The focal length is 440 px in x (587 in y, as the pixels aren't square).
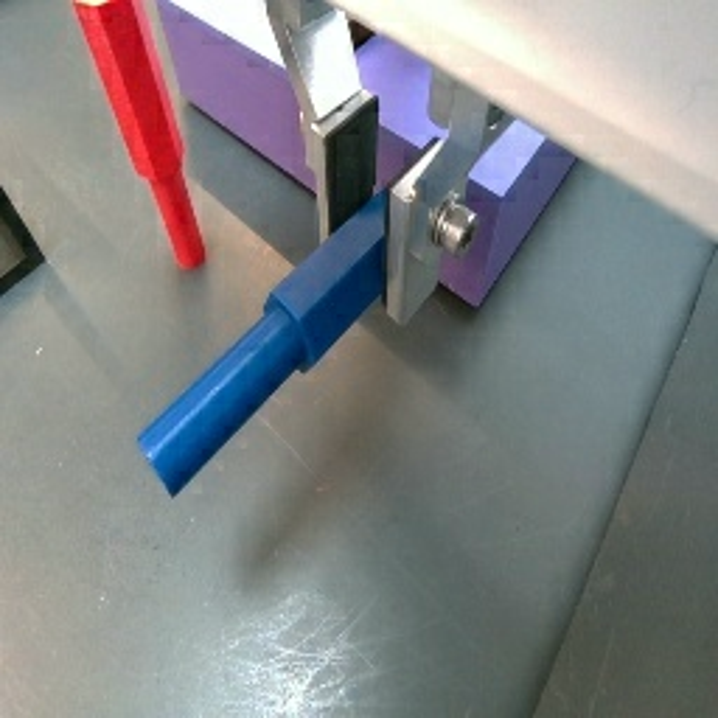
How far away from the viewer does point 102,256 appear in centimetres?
23.5

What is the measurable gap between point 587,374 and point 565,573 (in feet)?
0.23

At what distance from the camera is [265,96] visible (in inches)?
9.21

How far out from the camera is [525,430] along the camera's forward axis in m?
0.18

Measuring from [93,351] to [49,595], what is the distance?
8.4 centimetres

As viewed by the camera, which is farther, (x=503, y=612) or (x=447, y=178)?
(x=503, y=612)

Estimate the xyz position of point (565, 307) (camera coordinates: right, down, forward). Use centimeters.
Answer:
(10.4, -1.9, 21.1)

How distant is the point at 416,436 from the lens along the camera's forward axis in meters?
0.18

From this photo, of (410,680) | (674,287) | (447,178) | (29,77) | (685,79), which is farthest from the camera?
(29,77)

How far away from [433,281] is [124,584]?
139 mm

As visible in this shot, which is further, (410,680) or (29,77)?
(29,77)

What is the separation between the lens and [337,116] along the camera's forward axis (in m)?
0.14

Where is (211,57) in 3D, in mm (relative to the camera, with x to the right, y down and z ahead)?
(-80, -130, 249)

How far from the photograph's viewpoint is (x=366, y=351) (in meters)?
0.20

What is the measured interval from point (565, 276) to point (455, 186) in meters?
0.12

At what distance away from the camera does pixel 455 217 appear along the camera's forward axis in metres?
0.12

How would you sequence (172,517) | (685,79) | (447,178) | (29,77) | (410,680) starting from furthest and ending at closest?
(29,77), (172,517), (410,680), (447,178), (685,79)

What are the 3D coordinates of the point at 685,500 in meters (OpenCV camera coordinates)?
(0.110, 0.035, 0.143)

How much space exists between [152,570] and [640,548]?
0.558 ft

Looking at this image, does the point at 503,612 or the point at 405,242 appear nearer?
the point at 405,242

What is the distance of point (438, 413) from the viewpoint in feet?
0.61

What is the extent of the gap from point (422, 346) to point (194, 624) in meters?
0.12

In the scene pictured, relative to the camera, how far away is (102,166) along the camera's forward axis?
270 millimetres
